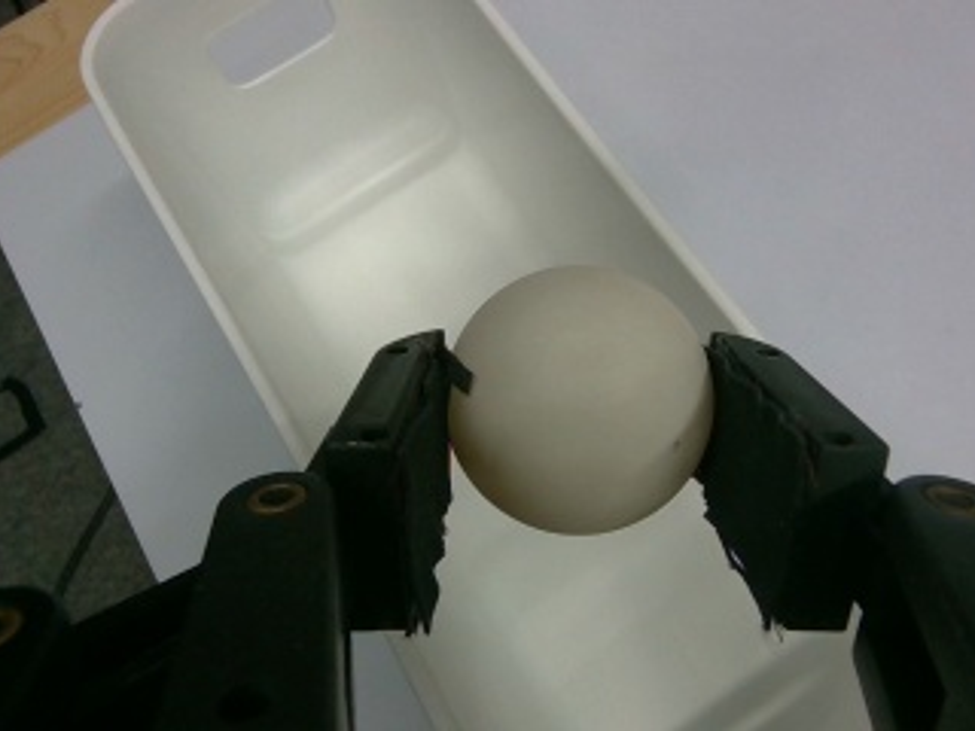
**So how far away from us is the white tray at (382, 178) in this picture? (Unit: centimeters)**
The white tray at (382, 178) sits about 26.0 cm away.

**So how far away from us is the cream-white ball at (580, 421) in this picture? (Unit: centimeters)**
The cream-white ball at (580, 421) sits about 9.1 cm away.

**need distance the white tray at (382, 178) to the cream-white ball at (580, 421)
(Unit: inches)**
It comes to 7.8 in.

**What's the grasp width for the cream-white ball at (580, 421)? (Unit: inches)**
Approximately 1.4 in.

